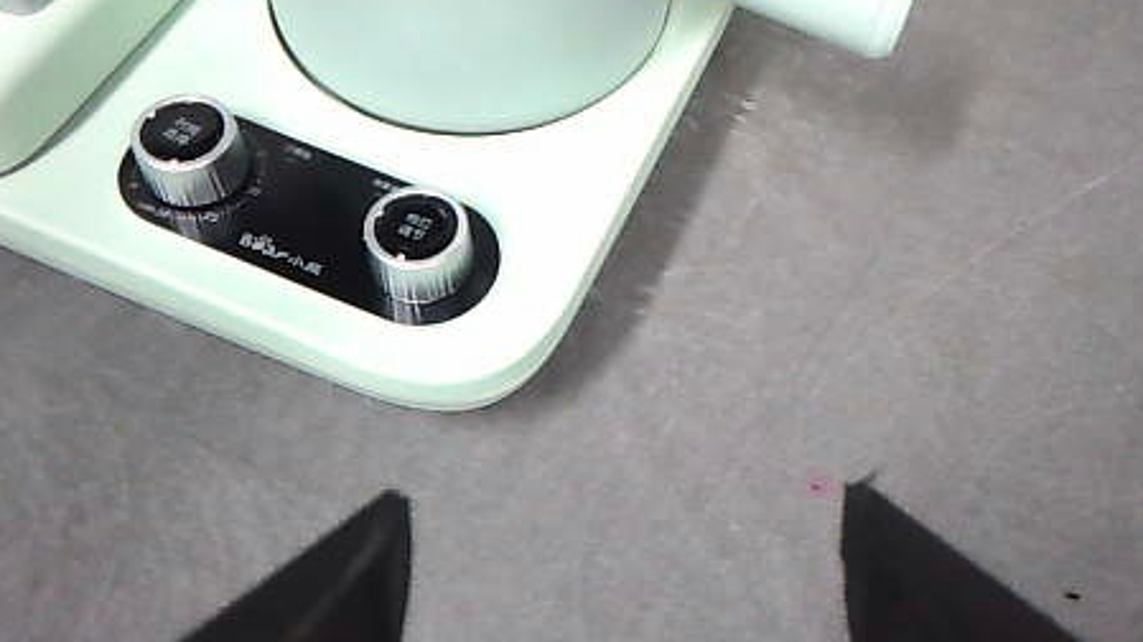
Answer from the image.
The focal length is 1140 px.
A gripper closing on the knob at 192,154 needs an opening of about 3.3 cm.
